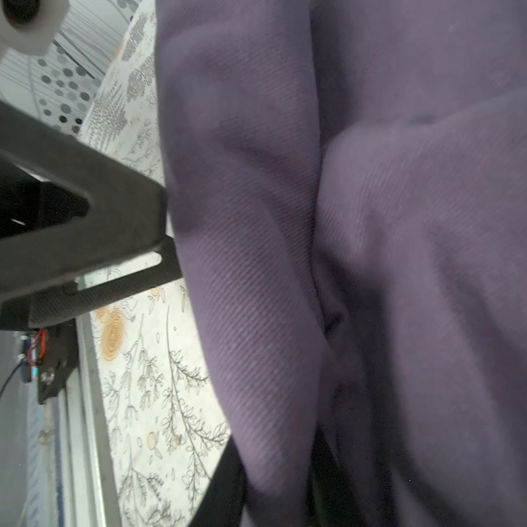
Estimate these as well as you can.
Q: To line the tool tip up with the cloth at (433, 180), do you move up or down in the image?
A: up
Q: Gripper needs to go left or right to reach the cloth at (433, 180)?
A: right
Q: how far forward must the claw go to be level with the cloth at (433, 180)
(Unit: cm)
A: 2.3 centimeters
